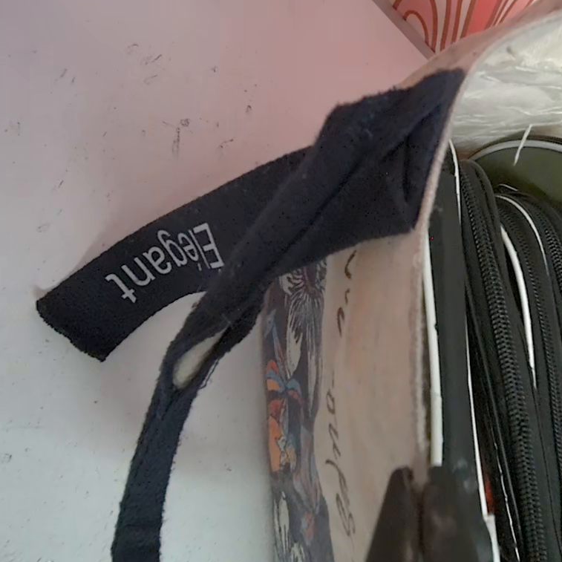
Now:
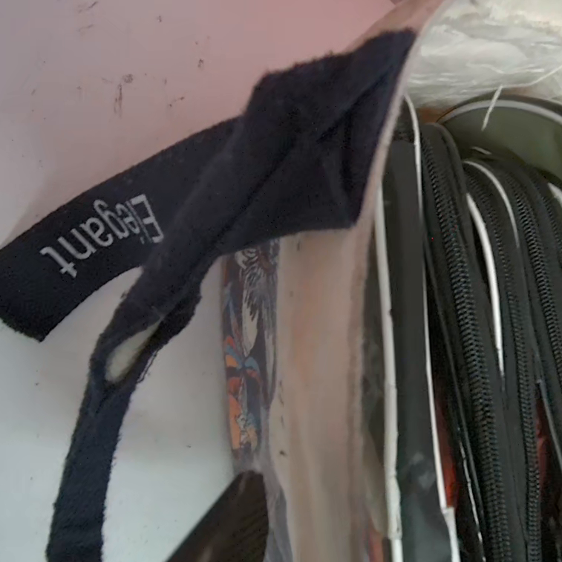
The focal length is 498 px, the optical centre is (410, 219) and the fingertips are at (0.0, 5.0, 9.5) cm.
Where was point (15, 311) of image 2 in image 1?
[82, 332]
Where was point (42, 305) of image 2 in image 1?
[106, 327]
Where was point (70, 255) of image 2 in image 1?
[131, 281]
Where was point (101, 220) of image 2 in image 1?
[162, 249]
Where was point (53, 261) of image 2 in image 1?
[116, 287]
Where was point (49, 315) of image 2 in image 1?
[110, 337]
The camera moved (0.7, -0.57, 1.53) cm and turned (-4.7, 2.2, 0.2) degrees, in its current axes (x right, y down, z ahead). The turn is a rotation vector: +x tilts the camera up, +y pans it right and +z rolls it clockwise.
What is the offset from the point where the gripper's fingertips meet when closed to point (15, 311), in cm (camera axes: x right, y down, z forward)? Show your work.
Match in image 1: (82, 332)
Lens distortion: small
Without the rotation = (82, 332) rotated by (4.7, -2.2, -0.2) degrees = (60, 293)
Shift in x = 60 - 15 = 45 px
Pixels from centre = 60 - 410 = -350 px
Depth = (focal length × move right - pixels from centre × move ahead) / shift = (498 × 0.7 - (-350) × 1.53) / 45 = (348.6 - (-535.5)) / 45 = 884.1 / 45 = 19.6 cm
Right of the camera ≈ -15.5 cm
Down from the camera ≈ 3.4 cm
From the fingertips = (right, down, depth) - fingertips = (-15.5, 3.4, 19.6) - (0.0, 5.0, 9.5) = (-15.5, -1.6, 10.1) cm
Would closing now pinch that exact spot? no
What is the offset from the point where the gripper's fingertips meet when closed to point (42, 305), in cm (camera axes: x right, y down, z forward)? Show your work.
Match in image 1: (106, 327)
Lens distortion: small
Without the rotation = (106, 327) rotated by (4.7, -2.2, -0.2) degrees = (84, 288)
Shift in x = 84 - 42 = 42 px
Pixels from centre = 84 - 410 = -326 px
Depth = (focal length × move right - pixels from centre × move ahead) / shift = (498 × 0.7 - (-326) × 1.53) / 42 = (348.6 - (-498.78)) / 42 = 847.38 / 42 = 20.2 cm
Right of the camera ≈ -15.0 cm
Down from the camera ≈ 3.3 cm
From the fingertips = (right, down, depth) - fingertips = (-15.0, 3.3, 20.2) - (0.0, 5.0, 9.5) = (-15.0, -1.7, 10.7) cm
Would closing now pinch that exact spot? no
